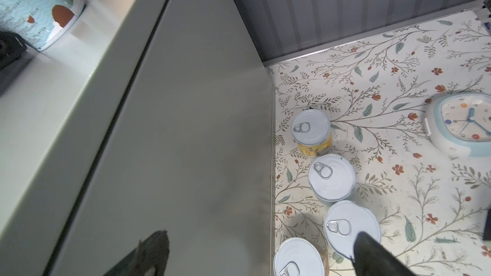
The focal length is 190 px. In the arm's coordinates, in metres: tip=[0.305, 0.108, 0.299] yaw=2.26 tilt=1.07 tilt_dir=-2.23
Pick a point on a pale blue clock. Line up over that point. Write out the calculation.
Pale blue clock: pixel (471, 124)
Spot straight below the gripper: (318, 253)
Gap right in the image ≈ 0.260 m
Gap up in the image ≈ 0.160 m
Image right, in the arm's axes = (cos(yaw), sin(yaw)) = (cos(2.26), sin(2.26)) = (-0.636, 0.772)
Image up, in the arm's axes = (-sin(yaw), cos(yaw)) = (-0.772, -0.636)
Move = gap right * image right + gap up * image up = 0.260 * (-0.636, 0.772) + 0.160 * (-0.772, -0.636) = (-0.289, 0.099) m
Target = tip + move = (0.305, 0.108) + (-0.289, 0.099) = (0.016, 0.207) m
Length of the move = sqrt((-0.289)^2 + 0.099^2) = 0.305 m
Lined up before moving (within 0.02 m)? 0.305 >= 0.02, so no
